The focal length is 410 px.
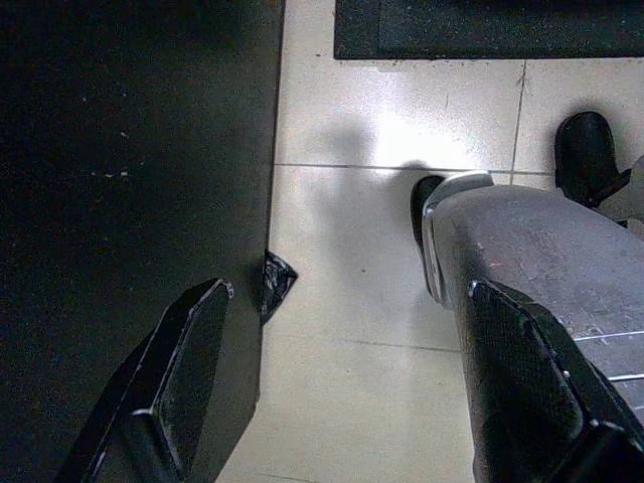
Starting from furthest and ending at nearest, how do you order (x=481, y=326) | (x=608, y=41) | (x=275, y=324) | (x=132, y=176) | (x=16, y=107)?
(x=275, y=324) > (x=608, y=41) > (x=132, y=176) > (x=16, y=107) > (x=481, y=326)

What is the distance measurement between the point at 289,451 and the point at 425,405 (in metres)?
0.258

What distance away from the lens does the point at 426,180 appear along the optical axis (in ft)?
1.992

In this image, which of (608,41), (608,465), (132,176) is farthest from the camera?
(608,41)

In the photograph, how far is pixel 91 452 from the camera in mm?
61

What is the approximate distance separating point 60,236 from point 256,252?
1.237 ft

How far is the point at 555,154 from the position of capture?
569mm

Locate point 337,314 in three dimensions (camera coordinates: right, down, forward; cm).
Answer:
(2.0, 12.1, 67.9)

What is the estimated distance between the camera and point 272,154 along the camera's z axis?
2.039 ft

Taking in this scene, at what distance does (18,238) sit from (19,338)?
5.4 cm

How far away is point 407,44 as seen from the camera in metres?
0.554

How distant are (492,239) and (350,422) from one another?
640 millimetres

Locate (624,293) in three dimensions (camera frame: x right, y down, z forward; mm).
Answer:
(89, 16, 122)

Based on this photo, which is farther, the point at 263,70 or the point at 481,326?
the point at 263,70

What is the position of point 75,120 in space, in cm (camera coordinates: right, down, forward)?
(-14.5, -7.0, 23.8)

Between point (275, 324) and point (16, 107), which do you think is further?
point (275, 324)

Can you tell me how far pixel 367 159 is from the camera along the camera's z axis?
61.9 centimetres

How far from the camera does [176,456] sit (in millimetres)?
73

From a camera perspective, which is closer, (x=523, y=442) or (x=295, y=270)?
(x=523, y=442)

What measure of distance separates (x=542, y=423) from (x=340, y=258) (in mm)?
584

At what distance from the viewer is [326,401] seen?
0.711 metres

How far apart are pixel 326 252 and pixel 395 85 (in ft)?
0.889

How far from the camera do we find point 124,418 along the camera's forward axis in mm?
65
